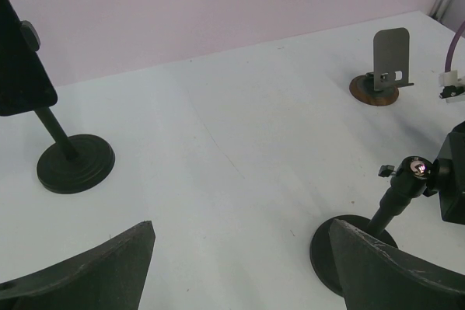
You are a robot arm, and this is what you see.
Q1. After a vertical flip (top swapped with bottom), which half of the image would the black phone be in, right or left?
A1. left

Q2. If the gripper was sweeping leftward in the camera view to line up with the black phone and stopped now, which describes its error, overshot or stopped short?
A2. stopped short

Q3. If I pad the canvas so the black stand @ (x=80, y=160) ends up centred, which side needs no padding, left or right?
A3. right

